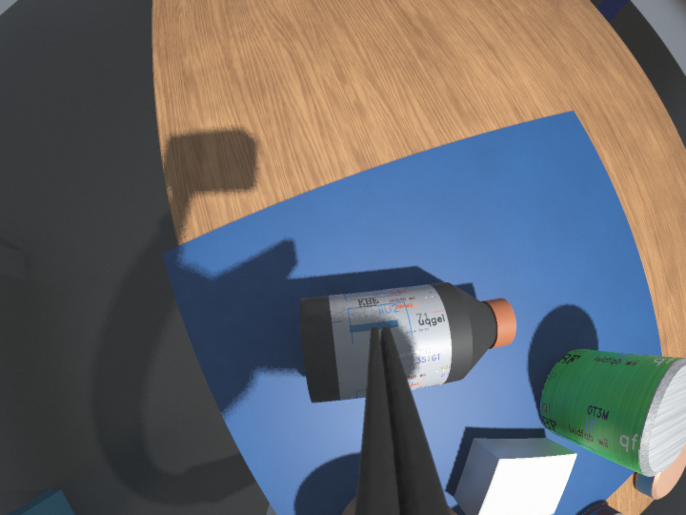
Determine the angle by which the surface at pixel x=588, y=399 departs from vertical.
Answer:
roughly 0°
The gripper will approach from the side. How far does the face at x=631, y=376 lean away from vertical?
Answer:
roughly 0°
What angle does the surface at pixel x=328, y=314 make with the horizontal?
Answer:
roughly 43°
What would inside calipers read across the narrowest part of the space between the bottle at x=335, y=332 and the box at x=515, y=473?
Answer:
roughly 2.5 inches
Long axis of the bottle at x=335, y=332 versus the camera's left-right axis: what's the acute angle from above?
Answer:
roughly 6°
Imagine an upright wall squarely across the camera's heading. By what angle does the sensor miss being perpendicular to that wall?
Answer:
roughly 9°
